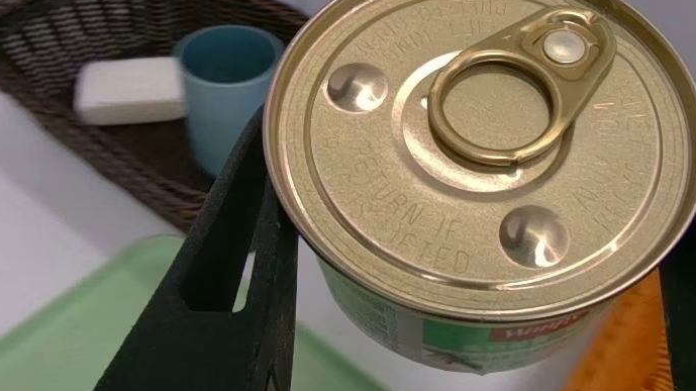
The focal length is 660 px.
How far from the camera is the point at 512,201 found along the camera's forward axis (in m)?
0.092

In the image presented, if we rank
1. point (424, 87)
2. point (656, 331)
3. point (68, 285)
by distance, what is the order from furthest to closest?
point (68, 285)
point (656, 331)
point (424, 87)

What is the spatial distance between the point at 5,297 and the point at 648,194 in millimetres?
469

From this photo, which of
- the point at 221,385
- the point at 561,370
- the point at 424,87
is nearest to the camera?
the point at 221,385

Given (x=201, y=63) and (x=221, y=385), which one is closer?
(x=221, y=385)

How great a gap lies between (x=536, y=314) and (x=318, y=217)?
0.108ft

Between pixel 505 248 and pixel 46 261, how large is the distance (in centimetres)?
46.4

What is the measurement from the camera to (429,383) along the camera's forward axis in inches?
16.79

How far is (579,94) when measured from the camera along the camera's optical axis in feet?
0.311

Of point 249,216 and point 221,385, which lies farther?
point 249,216

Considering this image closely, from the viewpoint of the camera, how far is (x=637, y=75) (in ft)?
0.326

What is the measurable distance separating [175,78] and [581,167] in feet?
1.646

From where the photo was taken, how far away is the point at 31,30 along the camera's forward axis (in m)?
0.542

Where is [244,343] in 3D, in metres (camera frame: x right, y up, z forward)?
(-0.012, -0.018, 0.082)

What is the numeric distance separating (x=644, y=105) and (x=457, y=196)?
0.034m

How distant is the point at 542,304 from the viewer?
0.086 m

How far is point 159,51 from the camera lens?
63.5 cm

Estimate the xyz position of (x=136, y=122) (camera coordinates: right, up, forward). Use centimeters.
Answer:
(-17.4, 6.2, 56.0)

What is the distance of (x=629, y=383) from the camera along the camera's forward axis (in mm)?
384

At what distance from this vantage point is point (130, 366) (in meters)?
0.080

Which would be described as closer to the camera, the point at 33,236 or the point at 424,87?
the point at 424,87

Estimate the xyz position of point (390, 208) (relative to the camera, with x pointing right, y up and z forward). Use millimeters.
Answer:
(6, -2, 93)

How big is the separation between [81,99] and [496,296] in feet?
1.700
